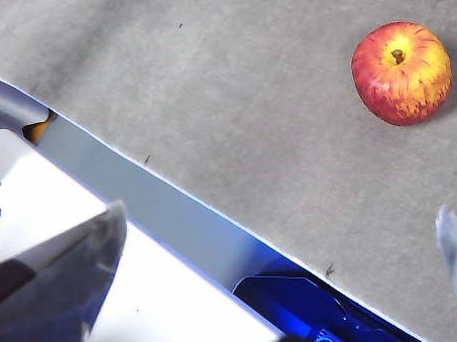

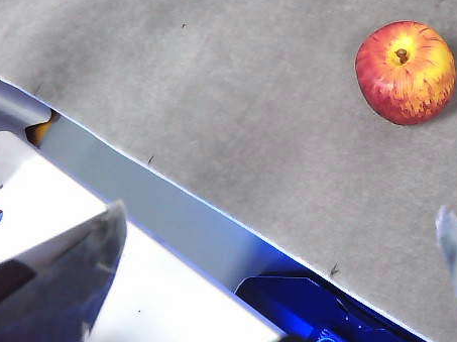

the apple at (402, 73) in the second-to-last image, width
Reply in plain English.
The real width of the apple at (402, 73) in the second-to-last image is roughly 6.6 cm.
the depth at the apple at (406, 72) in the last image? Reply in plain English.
Measured from the camera, the apple at (406, 72) in the last image is 31.2 cm away.
